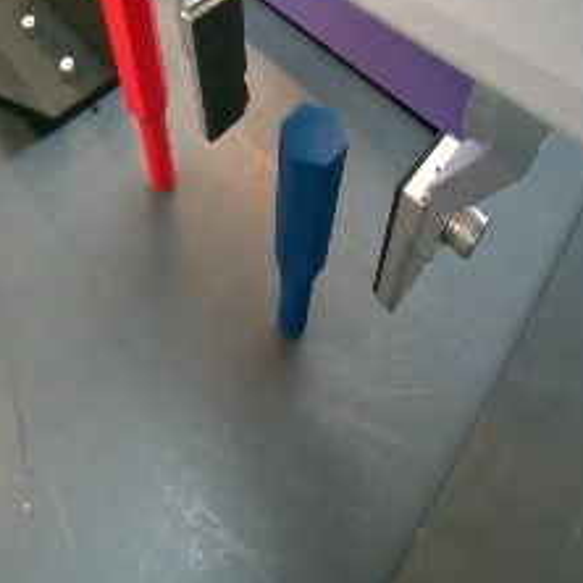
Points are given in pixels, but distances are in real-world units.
est. distance point [190, 400] to point [534, 85]	17.1 cm
camera-nearest of point [174, 458] and point [521, 158]	Point [521, 158]
measured depth of point [38, 481]	17.8 cm
depth of point [534, 85]	6.3 cm
point [363, 426] depth value	19.9 cm
